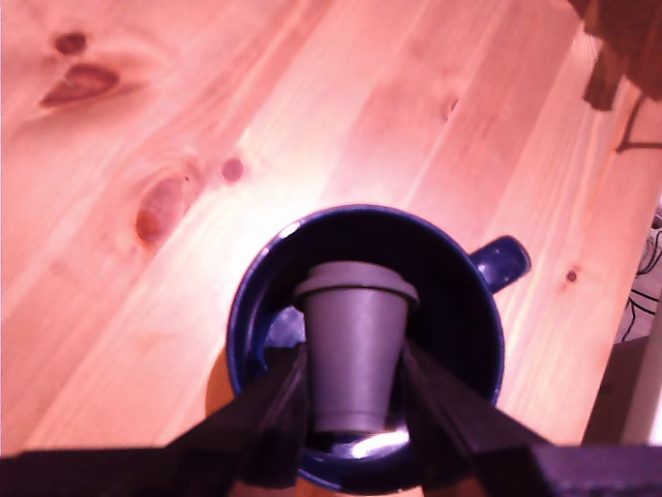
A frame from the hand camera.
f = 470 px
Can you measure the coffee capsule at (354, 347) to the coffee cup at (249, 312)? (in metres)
0.040

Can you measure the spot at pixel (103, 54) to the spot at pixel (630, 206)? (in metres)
0.303

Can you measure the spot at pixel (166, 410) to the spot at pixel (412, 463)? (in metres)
0.118

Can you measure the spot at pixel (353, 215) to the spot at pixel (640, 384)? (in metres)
0.205

